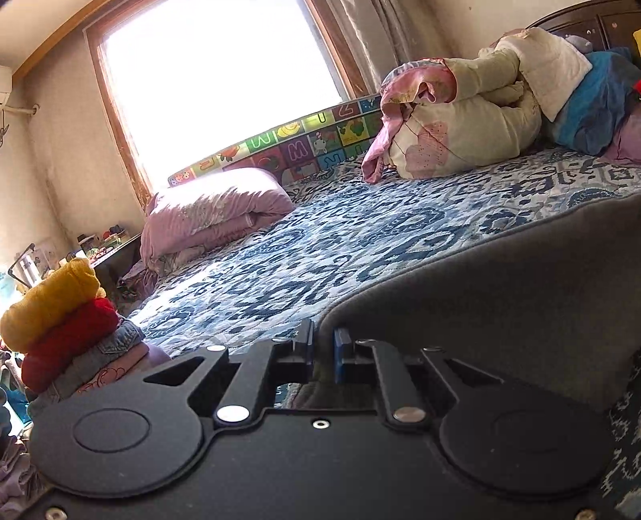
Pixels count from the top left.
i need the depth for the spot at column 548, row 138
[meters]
~0.731 meters
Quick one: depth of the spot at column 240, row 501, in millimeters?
~36 millimeters
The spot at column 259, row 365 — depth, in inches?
~3.3 inches
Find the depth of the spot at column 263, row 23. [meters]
~1.410 meters
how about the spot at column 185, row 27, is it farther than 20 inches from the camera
yes
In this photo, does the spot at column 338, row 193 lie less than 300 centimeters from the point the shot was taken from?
yes
